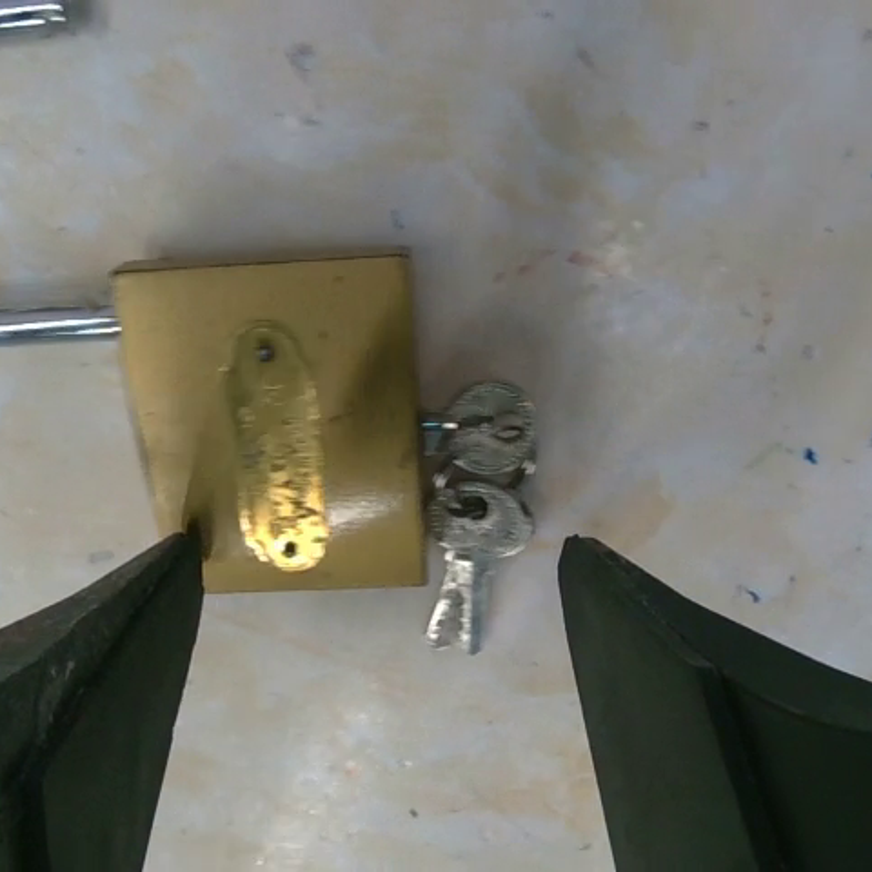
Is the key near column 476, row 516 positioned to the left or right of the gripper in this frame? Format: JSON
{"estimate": "right"}

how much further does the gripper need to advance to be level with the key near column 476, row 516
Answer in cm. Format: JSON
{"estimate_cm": 1.0}

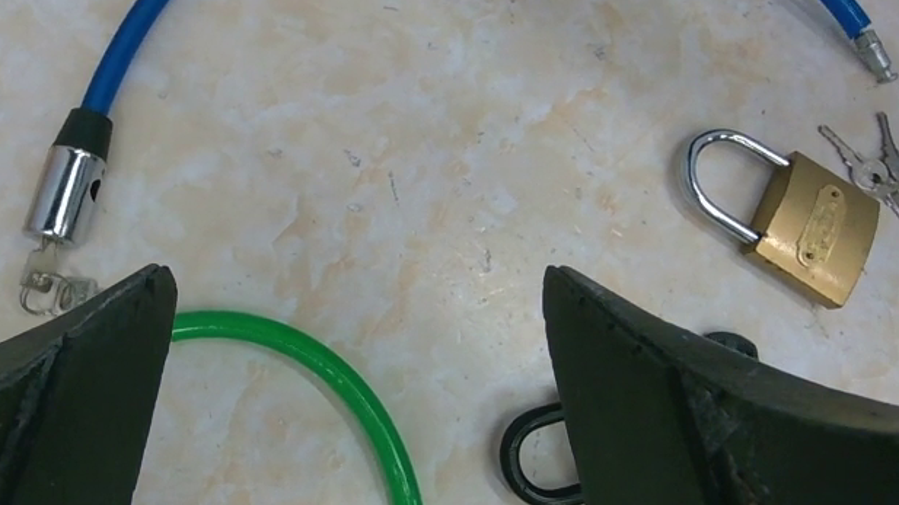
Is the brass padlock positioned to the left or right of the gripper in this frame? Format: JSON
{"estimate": "right"}

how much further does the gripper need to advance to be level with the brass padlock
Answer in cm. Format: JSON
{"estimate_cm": 10.7}

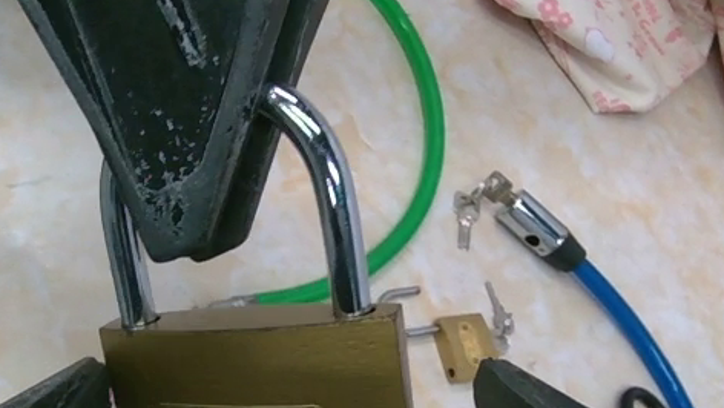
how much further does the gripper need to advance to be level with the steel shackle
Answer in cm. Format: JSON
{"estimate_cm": 2.2}

